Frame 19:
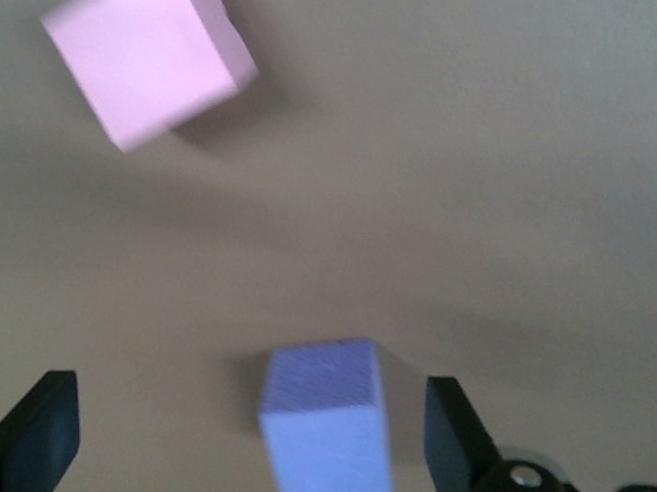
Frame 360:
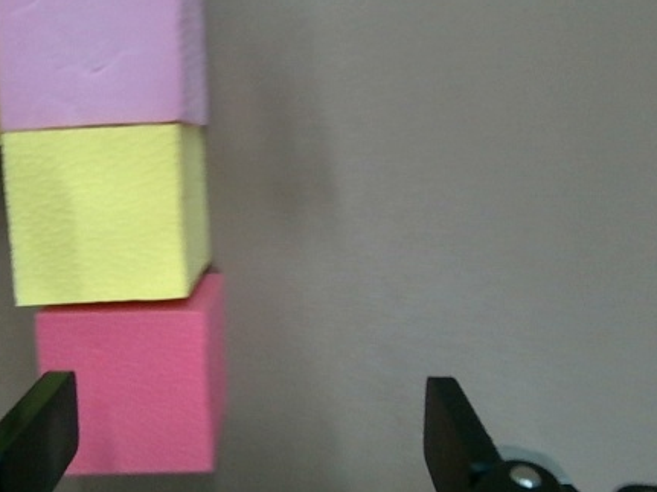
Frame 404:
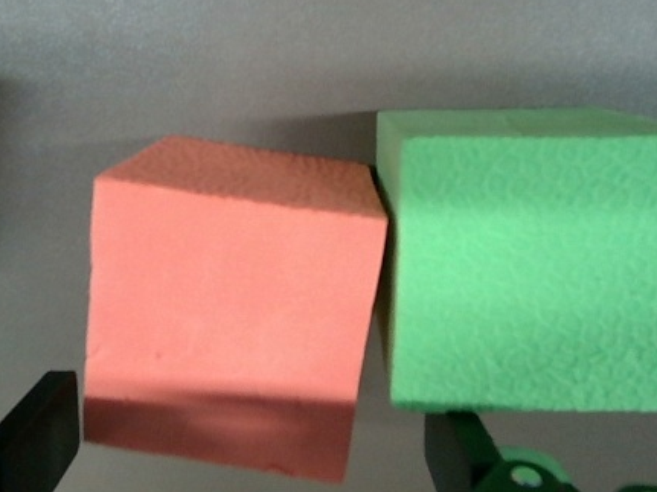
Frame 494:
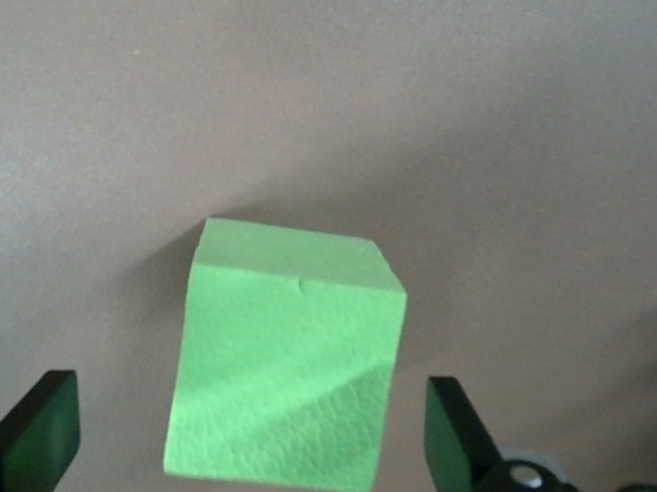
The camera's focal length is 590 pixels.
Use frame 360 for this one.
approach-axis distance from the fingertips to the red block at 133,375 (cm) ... 3.9
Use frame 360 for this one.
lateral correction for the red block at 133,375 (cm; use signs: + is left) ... 4.4
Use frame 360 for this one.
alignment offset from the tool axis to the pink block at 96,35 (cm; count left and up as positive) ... (5.4, 10.8)
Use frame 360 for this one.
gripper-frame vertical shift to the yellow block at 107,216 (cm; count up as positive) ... 4.8
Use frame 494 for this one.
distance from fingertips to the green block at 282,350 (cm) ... 3.0
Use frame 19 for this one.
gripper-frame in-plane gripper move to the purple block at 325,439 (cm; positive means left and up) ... (-2.8, -7.5)
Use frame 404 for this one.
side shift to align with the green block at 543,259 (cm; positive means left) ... -5.9
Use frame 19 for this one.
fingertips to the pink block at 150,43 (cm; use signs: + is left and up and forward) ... (4.7, 11.3, 8.9)
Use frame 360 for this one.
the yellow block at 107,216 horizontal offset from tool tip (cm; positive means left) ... 5.1
